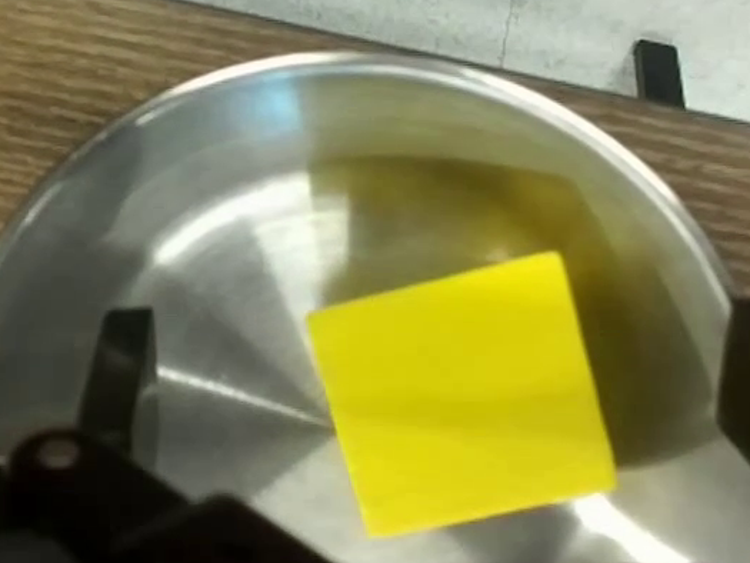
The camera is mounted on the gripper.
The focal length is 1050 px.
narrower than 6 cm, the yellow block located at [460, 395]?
Yes.
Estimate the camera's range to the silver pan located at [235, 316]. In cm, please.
~19 cm.
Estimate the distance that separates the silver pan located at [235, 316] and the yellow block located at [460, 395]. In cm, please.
~4 cm.
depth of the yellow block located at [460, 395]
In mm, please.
~169 mm.
